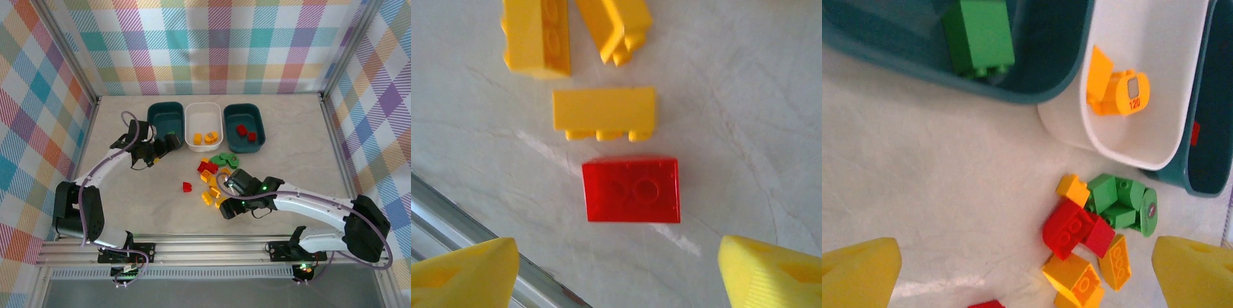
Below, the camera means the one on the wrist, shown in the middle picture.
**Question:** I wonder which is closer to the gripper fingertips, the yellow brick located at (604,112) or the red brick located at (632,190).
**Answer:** the red brick

